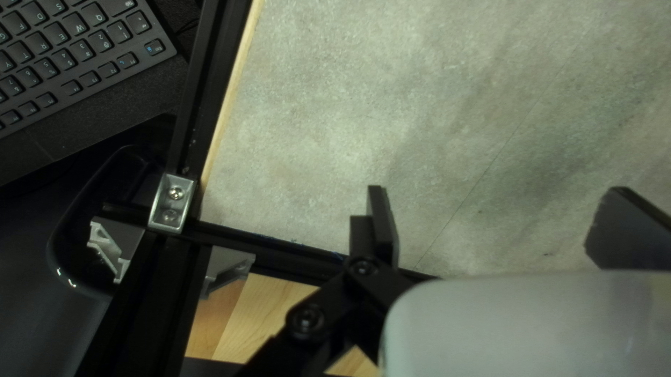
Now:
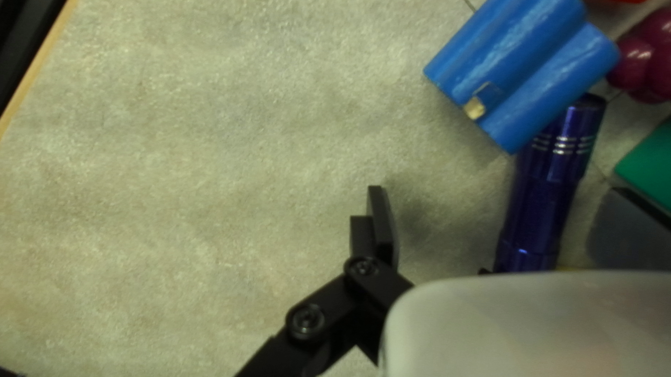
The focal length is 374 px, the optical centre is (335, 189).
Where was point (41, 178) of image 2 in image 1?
[297, 29]
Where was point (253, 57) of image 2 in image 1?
out of view
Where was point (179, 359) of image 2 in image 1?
[415, 184]
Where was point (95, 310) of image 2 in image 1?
[346, 155]
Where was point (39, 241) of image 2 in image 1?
[299, 98]
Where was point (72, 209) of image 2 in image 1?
[323, 54]
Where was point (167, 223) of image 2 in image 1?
[400, 39]
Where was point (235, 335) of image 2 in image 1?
[460, 142]
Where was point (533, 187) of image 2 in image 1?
out of view
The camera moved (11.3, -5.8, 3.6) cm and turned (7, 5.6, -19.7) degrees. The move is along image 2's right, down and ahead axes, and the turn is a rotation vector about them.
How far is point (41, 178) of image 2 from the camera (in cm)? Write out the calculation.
Match in image 1: (297, 29)
Lens distortion: small
With the camera's turn undone = (297, 29) rotated by (-7, -5.6, 19.7) degrees = (310, 70)
Disparity in x = 310 - 41 = 269 px
Pixels from centre = 310 - 335 = -25 px
Depth = (focal length · move right - pixels from centre · move ahead) / disparity = (374 · 11.3 - (-25) · 3.6) / 269 = (4226.2 - (-90)) / 269 = 4316.2 / 269 = 16.0 cm
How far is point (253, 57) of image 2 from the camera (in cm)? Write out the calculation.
Match in image 1: out of view, so can't triangulate
Depth ≈ 13.9 cm
